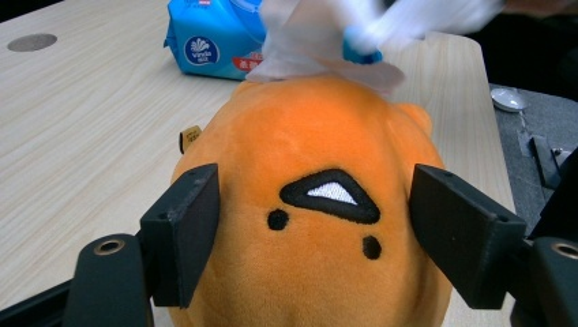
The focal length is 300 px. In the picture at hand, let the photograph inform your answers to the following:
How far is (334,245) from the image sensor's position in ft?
0.268

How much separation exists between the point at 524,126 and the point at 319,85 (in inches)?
63.50

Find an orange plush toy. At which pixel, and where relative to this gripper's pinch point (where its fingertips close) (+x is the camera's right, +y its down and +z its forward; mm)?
[321,205], offset (0, 4, -29)

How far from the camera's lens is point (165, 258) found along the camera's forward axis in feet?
0.206

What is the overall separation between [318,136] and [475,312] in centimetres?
14.4

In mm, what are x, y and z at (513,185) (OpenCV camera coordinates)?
(828, 82, 1084)

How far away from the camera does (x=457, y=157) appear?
0.243 metres

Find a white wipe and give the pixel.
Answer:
(321, 47)

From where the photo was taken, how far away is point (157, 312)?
14.9 cm

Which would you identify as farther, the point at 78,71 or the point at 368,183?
the point at 78,71

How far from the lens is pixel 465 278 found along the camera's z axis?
0.228 ft

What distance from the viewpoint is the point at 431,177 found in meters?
0.083

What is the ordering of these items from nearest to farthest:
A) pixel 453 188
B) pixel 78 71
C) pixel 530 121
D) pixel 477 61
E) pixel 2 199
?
pixel 453 188 < pixel 2 199 < pixel 78 71 < pixel 477 61 < pixel 530 121

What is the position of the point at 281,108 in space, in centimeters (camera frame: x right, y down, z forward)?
(-0.2, -1.8, 9.6)

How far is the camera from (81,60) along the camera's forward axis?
0.325 m

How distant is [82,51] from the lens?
340mm

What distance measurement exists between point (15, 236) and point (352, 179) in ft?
0.691

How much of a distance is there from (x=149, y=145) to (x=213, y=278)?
0.186m

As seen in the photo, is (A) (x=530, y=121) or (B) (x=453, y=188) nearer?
(B) (x=453, y=188)
